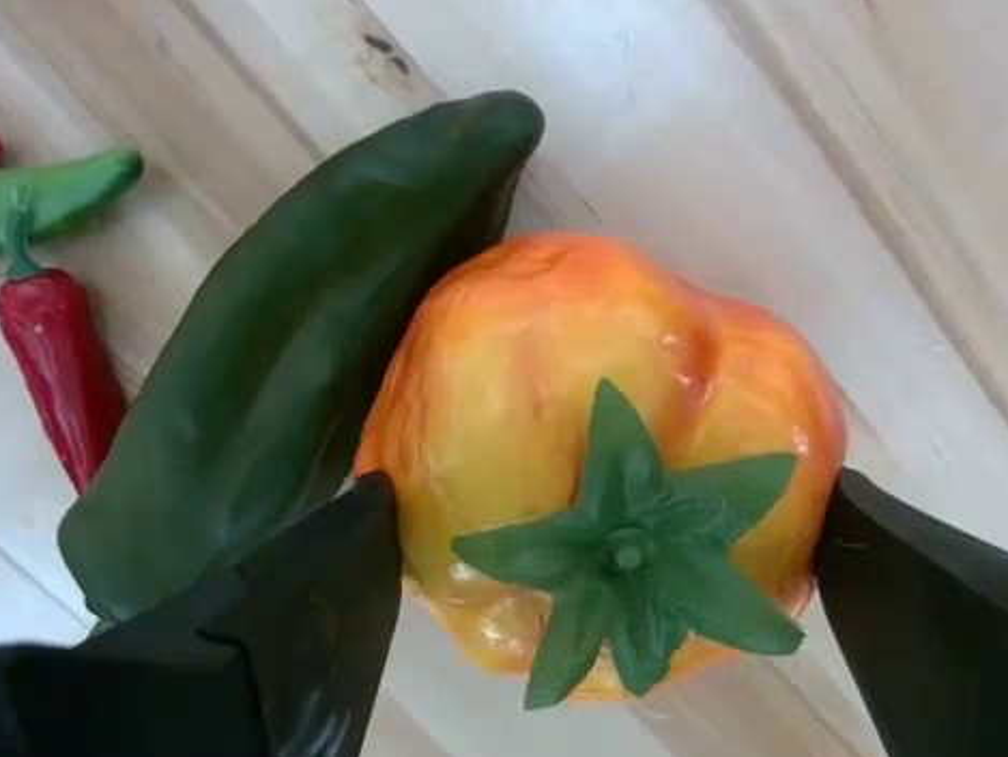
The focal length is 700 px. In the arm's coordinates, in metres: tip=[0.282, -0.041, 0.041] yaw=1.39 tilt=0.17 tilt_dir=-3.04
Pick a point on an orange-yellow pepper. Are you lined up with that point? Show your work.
Orange-yellow pepper: at (577, 426)
Going straight down, the gripper lands at: (613, 505)
Gap right in the image ≈ -0.005 m
Gap up in the image ≈ 0.017 m
Image right, in the arm's axes = (cos(yaw), sin(yaw)) = (cos(1.39), sin(1.39)) = (0.180, 0.984)
Image up, in the arm's axes = (-sin(yaw), cos(yaw)) = (-0.984, 0.180)
Move = gap right · image right + gap up · image up = -0.005 · (0.180, 0.984) + 0.017 · (-0.984, 0.180) = (-0.018, -0.002) m
Goal = tip + move = (0.282, -0.041) + (-0.018, -0.002) = (0.264, -0.043) m
Distance to move = √((-0.018)² + (-0.002)²) = 0.018 m
Lined up (within 0.02 m)? 0.018 < 0.02, so yes
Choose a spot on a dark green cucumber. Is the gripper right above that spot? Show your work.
Dark green cucumber: at (276, 383)
Going straight down, the gripper lands at: (613, 505)
Gap right in the image ≈ -0.061 m
Gap up in the image ≈ 0.014 m
Image right, in the arm's axes = (cos(yaw), sin(yaw)) = (cos(1.39), sin(1.39)) = (0.180, 0.984)
Image up, in the arm's axes = (-sin(yaw), cos(yaw)) = (-0.984, 0.180)
Move = gap right · image right + gap up · image up = -0.061 · (0.180, 0.984) + 0.014 · (-0.984, 0.180) = (-0.025, -0.058) m
Goal = tip + move = (0.282, -0.041) + (-0.025, -0.058) = (0.257, -0.099) m
Distance to move = √((-0.025)² + (-0.058)²) = 0.063 m
Lined up (within 0.02 m)? 0.063 ≥ 0.02, so no
